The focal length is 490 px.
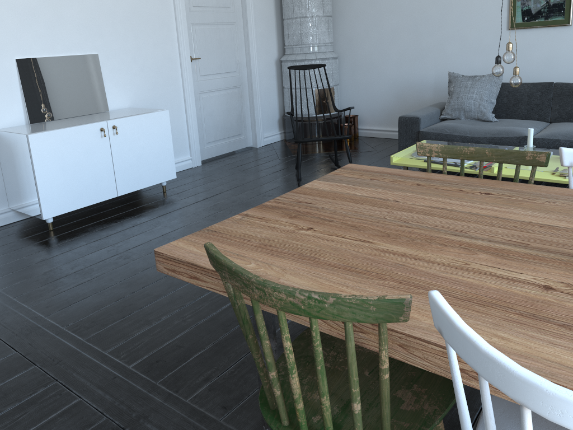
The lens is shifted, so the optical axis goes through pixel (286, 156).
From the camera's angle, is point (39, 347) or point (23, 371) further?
point (39, 347)

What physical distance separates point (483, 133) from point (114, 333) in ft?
11.1

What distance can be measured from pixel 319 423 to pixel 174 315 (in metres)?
1.45

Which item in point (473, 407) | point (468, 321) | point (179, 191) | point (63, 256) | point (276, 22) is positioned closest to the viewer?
point (468, 321)

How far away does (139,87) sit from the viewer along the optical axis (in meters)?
4.65

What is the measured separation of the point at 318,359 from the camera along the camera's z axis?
89cm

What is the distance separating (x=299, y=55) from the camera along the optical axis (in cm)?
588

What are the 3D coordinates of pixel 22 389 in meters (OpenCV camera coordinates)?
(-1.02, 0.90, 1.89)

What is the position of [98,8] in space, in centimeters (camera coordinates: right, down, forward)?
(-162, -128, 426)

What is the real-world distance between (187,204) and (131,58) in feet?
5.04

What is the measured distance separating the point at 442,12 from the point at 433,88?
2.75ft

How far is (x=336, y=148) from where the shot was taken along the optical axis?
4725 millimetres

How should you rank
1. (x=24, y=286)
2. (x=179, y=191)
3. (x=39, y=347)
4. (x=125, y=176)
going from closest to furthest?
(x=39, y=347) → (x=24, y=286) → (x=125, y=176) → (x=179, y=191)

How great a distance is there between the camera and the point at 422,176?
183 centimetres

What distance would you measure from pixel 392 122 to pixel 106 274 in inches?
162

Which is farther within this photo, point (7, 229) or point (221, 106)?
point (221, 106)

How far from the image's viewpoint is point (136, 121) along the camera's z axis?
4007mm

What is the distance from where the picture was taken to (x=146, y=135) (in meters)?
4.10

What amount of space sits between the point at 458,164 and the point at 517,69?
0.70 m

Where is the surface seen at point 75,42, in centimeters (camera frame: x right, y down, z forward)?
(-177, -95, 413)

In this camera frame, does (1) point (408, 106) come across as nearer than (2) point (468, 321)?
No

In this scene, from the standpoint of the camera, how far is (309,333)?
137 cm

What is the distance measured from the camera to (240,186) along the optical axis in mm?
4441
